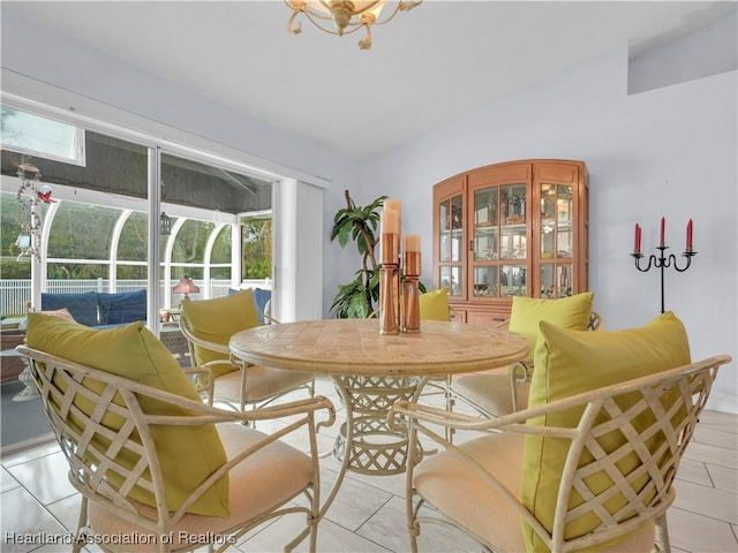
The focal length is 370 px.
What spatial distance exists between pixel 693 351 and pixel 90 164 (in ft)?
15.1

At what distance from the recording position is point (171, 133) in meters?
2.62

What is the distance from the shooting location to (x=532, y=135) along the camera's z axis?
11.3ft

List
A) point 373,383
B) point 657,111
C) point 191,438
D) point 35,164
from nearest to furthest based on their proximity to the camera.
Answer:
1. point 191,438
2. point 373,383
3. point 35,164
4. point 657,111

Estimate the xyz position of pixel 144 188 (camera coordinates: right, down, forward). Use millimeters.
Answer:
(-1638, -644, 2693)

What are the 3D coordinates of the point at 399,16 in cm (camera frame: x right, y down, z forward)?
(20, -168, 239)

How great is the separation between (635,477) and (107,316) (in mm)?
2948

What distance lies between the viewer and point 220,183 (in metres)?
3.26

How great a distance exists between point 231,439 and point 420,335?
0.77 meters

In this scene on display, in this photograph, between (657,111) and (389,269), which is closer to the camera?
(389,269)

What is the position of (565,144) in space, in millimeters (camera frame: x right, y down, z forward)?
(1764, -1185, 3311)

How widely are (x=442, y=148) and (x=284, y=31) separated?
209 centimetres

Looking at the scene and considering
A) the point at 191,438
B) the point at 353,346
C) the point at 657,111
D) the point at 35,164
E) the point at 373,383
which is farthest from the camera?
the point at 657,111

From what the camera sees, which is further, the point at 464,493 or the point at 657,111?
the point at 657,111

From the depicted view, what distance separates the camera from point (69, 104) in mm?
2125

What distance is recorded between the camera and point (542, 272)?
118 inches

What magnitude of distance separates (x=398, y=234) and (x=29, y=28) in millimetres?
2333

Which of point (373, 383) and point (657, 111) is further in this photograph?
point (657, 111)

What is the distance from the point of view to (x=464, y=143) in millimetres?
3832

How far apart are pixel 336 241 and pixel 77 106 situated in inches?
102

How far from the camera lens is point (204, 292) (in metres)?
3.14

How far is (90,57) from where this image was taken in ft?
7.32

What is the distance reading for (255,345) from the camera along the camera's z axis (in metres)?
1.29
